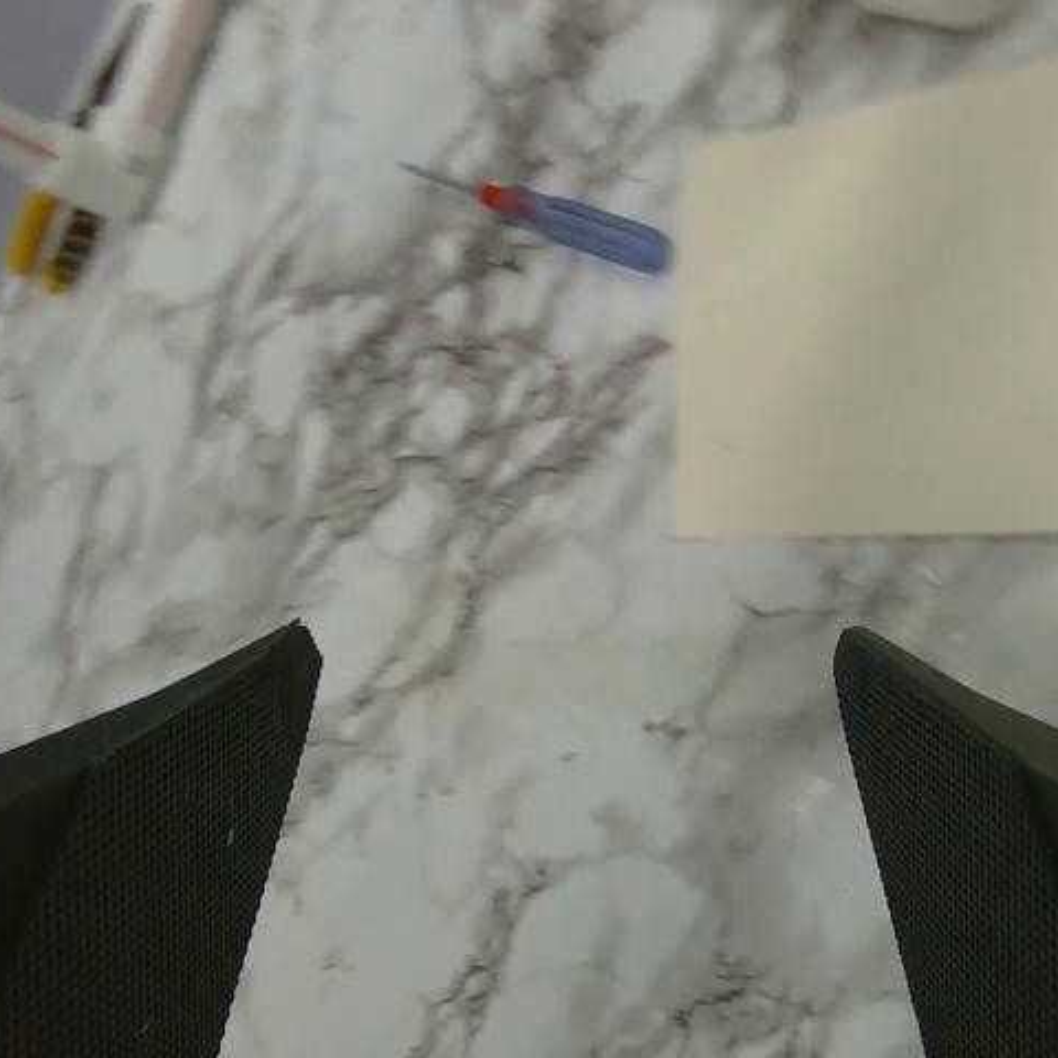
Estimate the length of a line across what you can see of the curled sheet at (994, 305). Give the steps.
Actual span ≈ 13.9 cm
Edges: (991, 77), (998, 531)
Span in pixels = sqrt((998 - 991)^2 + (531 - 77)^2) = 454 px
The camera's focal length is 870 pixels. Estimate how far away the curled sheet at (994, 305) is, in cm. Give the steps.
Distance = focal length * actual span / span in pixels = 870 * 13.9 / 454 = 26.6 cm
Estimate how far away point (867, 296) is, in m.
0.270
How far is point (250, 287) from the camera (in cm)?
40.3
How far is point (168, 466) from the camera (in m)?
0.417
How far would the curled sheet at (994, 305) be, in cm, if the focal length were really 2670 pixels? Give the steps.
Distance = focal length * actual span / span in pixels = 2670 * 13.9 / 454 = 81.7 cm
